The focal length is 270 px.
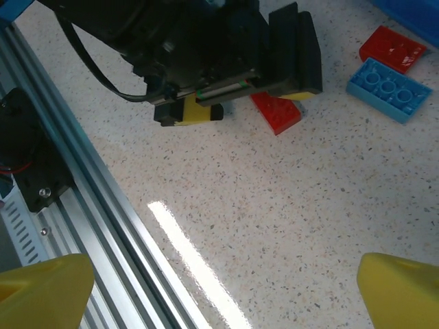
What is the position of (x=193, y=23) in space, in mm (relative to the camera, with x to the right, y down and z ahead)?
(-15, -82, 151)

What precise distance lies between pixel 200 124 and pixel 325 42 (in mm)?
168

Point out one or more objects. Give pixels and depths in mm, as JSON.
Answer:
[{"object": "aluminium rail", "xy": [68, 199], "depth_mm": 349}]

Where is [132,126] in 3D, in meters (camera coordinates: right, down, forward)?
(-0.113, -0.052, 0.344)

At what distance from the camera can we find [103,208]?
333mm

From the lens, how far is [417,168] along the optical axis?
247 millimetres

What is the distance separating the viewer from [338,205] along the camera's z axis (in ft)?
0.849

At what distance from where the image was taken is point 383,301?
80 millimetres

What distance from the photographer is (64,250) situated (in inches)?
13.07

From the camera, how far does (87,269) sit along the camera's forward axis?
91 millimetres

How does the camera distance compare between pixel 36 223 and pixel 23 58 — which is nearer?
pixel 36 223

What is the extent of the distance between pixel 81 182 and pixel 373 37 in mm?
374

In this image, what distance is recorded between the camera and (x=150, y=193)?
31.7 cm

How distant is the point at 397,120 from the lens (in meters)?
0.256

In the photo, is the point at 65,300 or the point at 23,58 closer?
the point at 65,300

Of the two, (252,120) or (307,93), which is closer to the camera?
(307,93)

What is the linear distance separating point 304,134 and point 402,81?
101mm

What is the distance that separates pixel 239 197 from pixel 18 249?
305 mm
